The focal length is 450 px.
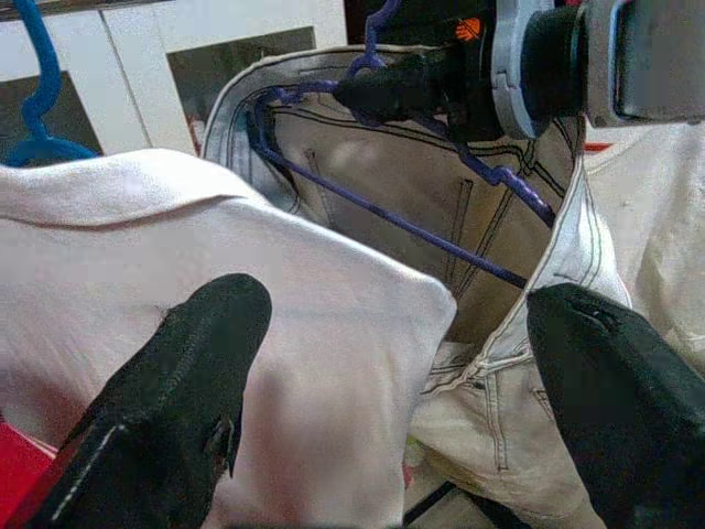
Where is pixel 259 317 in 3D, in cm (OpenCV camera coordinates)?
(-2.2, 1.2, 9.9)

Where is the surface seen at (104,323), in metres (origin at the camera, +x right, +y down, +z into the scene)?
(-0.147, 0.034, 0.258)

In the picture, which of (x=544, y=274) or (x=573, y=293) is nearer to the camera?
(x=573, y=293)

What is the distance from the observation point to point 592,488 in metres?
0.078

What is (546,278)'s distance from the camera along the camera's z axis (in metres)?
0.196

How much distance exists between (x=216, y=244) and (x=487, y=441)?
0.203 m

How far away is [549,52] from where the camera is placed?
0.183m

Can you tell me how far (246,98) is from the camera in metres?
0.360

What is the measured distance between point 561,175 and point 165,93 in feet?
2.030

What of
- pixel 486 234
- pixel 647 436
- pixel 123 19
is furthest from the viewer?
pixel 123 19

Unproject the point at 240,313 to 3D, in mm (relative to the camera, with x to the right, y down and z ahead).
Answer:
(-23, 10, 88)

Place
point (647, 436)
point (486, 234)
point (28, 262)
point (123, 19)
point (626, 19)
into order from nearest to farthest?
point (647, 436)
point (626, 19)
point (28, 262)
point (486, 234)
point (123, 19)

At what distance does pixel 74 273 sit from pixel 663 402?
260 millimetres

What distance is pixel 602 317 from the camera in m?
0.078

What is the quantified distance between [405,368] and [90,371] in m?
0.203

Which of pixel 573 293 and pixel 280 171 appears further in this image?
pixel 280 171

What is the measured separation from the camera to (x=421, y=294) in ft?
0.643

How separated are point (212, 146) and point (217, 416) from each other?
34.0cm

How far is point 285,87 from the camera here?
13.61 inches

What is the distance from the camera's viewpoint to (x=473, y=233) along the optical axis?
1.088ft

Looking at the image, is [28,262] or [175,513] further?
[28,262]

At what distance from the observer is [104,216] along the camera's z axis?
20.5 cm
